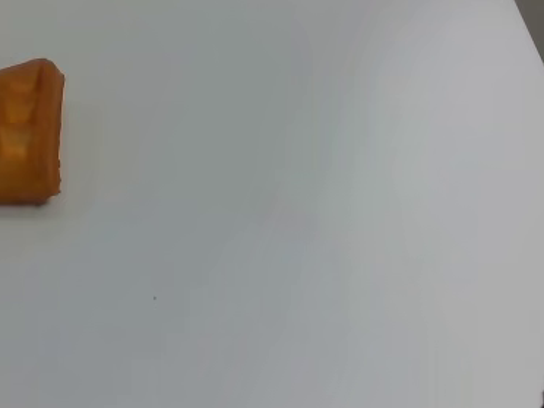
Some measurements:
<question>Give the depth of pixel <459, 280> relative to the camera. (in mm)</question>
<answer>473 mm</answer>
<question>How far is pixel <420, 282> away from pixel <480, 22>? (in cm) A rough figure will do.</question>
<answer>21 cm</answer>
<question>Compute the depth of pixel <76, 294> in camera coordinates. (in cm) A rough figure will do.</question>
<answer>44 cm</answer>
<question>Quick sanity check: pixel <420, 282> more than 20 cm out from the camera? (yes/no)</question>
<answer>yes</answer>
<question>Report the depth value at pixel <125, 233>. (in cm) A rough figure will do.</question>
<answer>46 cm</answer>
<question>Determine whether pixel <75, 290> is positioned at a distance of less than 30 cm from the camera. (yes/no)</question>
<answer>no</answer>
